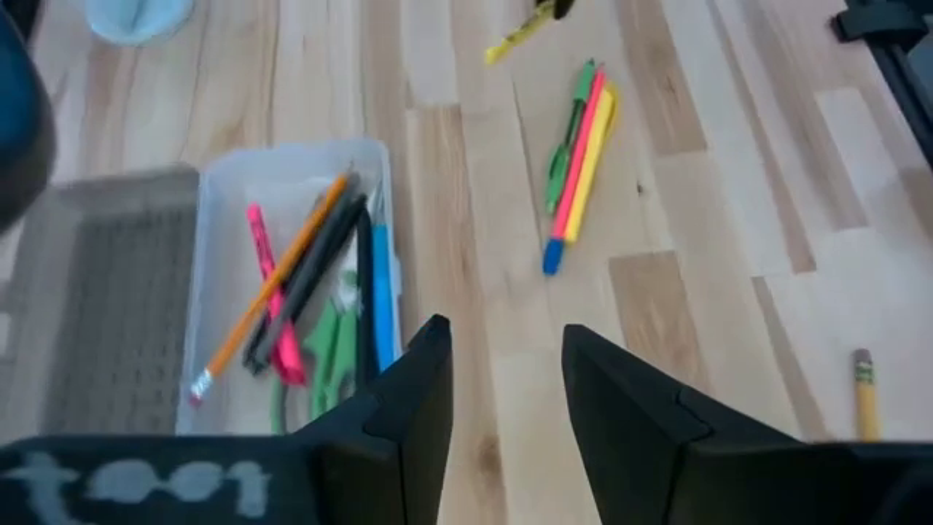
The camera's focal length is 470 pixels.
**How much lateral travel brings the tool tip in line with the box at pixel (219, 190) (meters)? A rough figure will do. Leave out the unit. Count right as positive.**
-0.19

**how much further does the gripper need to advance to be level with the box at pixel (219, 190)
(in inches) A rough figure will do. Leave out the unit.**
10

